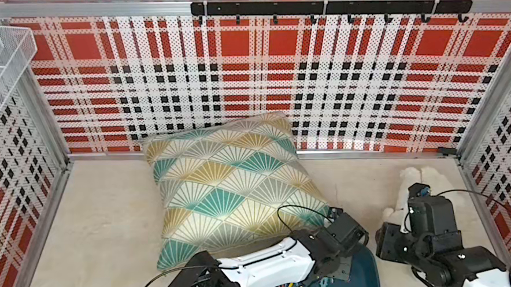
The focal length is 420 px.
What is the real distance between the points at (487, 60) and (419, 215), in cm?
63.1
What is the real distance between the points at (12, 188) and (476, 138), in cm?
124.2
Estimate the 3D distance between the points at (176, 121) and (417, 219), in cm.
77.3
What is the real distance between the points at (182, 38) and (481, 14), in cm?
68.5
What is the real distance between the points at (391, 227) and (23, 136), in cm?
92.6
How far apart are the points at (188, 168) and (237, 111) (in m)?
0.300
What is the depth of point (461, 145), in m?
1.253
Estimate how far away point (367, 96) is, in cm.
115.0
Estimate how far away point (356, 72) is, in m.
1.096
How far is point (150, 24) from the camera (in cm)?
96.7
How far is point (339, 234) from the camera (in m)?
0.769
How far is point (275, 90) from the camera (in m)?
1.137
